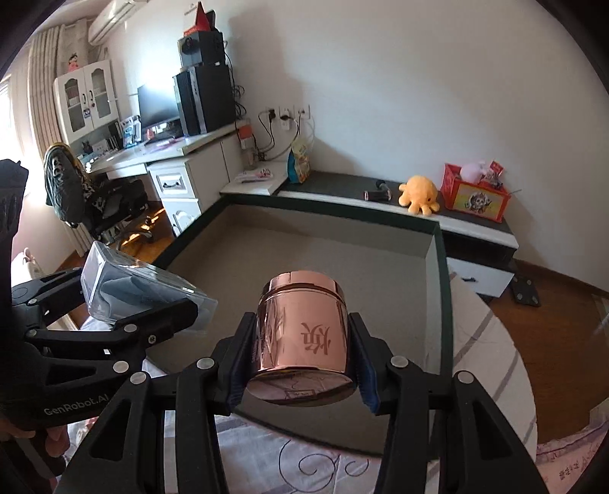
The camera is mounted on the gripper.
If this shot were displayed mirrored, like a selfie preview, is the rose-gold metal canister on the right or left of the yellow plush octopus?
=> right
From the camera's viewpoint, would 'go left of the yellow plush octopus' be a good hint for finding the rose-gold metal canister?
=> yes
Looking from the bottom of the picture upward, is the rose-gold metal canister seen earlier than the yellow plush octopus?
=> yes
